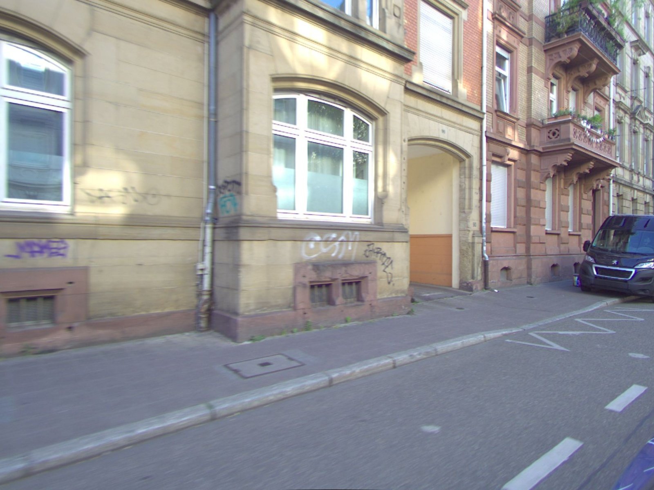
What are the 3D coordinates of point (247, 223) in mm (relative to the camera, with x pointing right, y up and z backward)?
(-1142, 305, -5893)

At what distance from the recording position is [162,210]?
6.21 metres

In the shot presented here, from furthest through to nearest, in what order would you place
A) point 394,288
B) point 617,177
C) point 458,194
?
point 617,177
point 458,194
point 394,288

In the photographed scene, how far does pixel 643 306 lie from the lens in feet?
32.4

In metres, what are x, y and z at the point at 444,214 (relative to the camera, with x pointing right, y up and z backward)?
(3.70, 0.91, -12.67)

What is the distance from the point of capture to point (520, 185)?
550 inches

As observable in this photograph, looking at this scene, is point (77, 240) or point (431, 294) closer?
point (77, 240)

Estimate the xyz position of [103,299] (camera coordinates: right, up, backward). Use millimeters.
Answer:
(-3055, -725, -5624)

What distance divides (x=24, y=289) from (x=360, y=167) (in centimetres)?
595

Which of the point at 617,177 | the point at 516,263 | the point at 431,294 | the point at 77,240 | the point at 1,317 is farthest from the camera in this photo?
the point at 617,177

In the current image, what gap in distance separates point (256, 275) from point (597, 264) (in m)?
10.6

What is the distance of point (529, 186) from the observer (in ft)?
45.5

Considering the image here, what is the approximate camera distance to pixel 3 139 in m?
5.25

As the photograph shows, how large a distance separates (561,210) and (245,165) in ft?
45.8

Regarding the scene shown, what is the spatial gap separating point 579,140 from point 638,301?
5312 mm

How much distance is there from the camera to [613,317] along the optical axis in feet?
27.8

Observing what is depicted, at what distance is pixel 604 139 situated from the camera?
50.8ft

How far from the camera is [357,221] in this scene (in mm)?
7607

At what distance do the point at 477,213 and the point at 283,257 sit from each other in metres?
7.64

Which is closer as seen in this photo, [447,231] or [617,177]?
[447,231]

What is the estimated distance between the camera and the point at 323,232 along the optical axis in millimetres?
6779

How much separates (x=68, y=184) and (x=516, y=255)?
12558 mm
